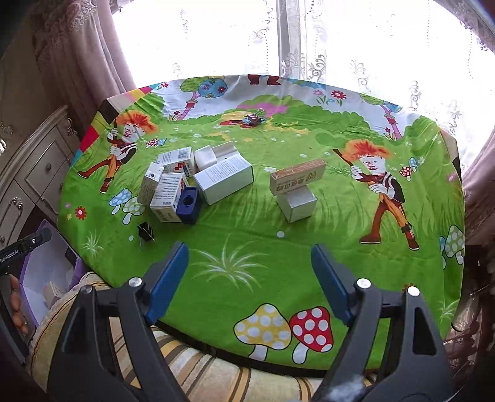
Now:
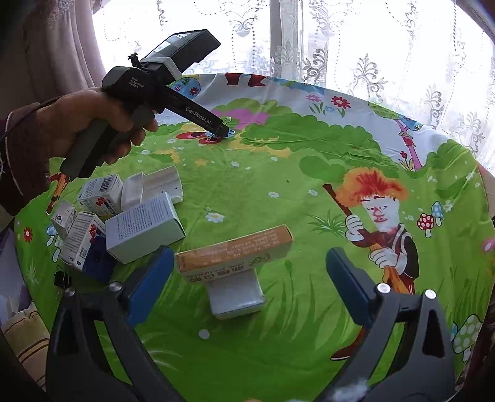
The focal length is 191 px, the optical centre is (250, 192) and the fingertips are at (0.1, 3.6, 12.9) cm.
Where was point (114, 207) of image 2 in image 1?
[190, 170]
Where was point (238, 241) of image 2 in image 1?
[301, 164]
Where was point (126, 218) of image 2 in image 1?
[213, 170]
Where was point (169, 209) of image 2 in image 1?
[246, 161]
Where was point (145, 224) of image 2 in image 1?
[231, 171]
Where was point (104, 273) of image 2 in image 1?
[195, 212]
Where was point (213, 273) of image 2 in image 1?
[290, 182]
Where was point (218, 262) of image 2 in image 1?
[294, 173]
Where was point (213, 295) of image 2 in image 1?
[288, 198]
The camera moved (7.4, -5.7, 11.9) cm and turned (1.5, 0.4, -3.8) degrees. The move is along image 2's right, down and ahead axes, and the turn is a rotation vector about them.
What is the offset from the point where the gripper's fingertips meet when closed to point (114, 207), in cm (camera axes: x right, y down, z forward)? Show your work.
Match in image 1: (190, 170)
Lens distortion: too large to triangulate
Estimated depth ≈ 20.3 cm
Right of the camera ≈ -17.9 cm
Down from the camera ≈ 2.0 cm
Offset = (right, down, depth) - fingertips = (-17.9, 2.0, 20.3) - (0.1, 3.6, 12.9) = (-18.0, -1.6, 7.4) cm
If I closed now, would that point be between the fingertips? no
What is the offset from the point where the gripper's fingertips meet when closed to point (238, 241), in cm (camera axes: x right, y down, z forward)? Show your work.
Match in image 1: (301, 164)
Lens distortion: small
With the camera's turn undone = (301, 164) rotated by (-1.5, -0.4, 3.8) degrees = (301, 173)
Parallax in y = 173 - 241 = -68 px
Pixels from centre = 173 - 192 = -19 px
Depth = (focal length × move down - pixels from centre × move ahead) / parallax = (191 × (-5.7) - (-19) × 11.9) / (-68) = (-1088.7 - (-226.1)) / (-68) = -862.6 / (-68) = 12.7 cm
Right of the camera = (x - centre x) × depth / focal length = (238 - 250) × 12.7 / 191 = -0.8 cm
Down from the camera = (y - centre y) × depth / focal length = (241 - 192) × 12.7 / 191 = 3.3 cm
Offset = (right, down, depth) - fingertips = (-0.8, 3.3, 12.7) - (0.1, 3.6, 12.9) = (-0.9, -0.3, -0.2) cm
If I closed now, would that point be between the fingertips? yes
